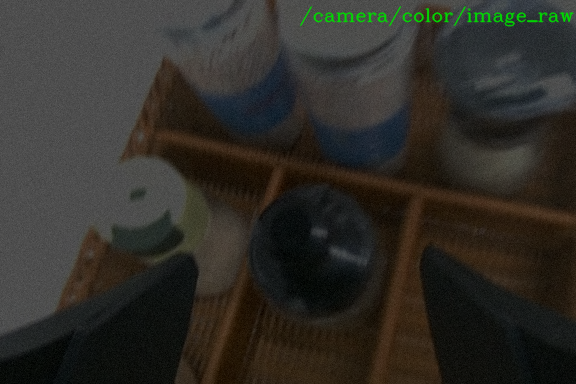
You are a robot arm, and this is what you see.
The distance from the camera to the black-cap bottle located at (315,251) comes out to 16.9 cm.
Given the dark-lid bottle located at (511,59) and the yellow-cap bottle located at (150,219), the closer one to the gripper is the yellow-cap bottle.
